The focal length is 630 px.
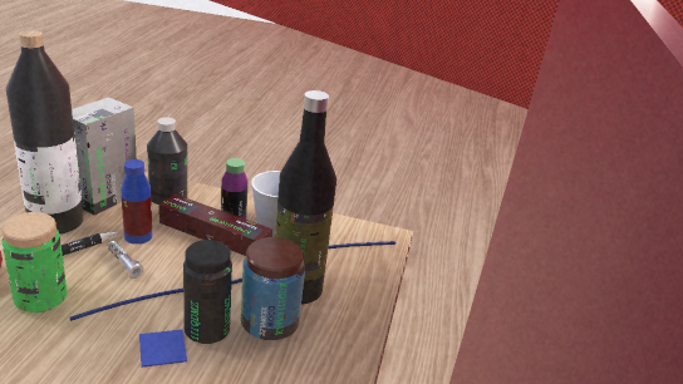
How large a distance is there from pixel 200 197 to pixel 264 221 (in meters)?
0.166

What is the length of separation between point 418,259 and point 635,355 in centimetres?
230.5

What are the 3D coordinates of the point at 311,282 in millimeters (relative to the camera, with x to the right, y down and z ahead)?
(-43, 128, 875)

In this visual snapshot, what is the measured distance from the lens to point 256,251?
2.575 feet

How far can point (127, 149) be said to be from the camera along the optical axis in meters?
1.028

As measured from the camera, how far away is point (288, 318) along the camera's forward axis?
0.801 m

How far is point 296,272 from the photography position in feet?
2.550

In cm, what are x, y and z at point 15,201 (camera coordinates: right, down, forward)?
(-142.6, 4.2, 260.3)

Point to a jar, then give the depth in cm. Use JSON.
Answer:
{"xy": [271, 288], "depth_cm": 76.6}

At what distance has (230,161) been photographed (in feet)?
3.311

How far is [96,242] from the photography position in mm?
936

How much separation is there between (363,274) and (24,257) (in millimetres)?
485

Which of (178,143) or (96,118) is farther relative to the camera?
(178,143)

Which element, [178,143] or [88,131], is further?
[178,143]

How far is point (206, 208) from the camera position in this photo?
1005 millimetres

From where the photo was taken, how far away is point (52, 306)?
0.802 metres

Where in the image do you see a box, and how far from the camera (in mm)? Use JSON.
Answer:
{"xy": [211, 224], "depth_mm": 970}

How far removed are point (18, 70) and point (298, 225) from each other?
0.451 m

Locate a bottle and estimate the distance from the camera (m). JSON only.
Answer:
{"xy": [309, 195], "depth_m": 0.798}
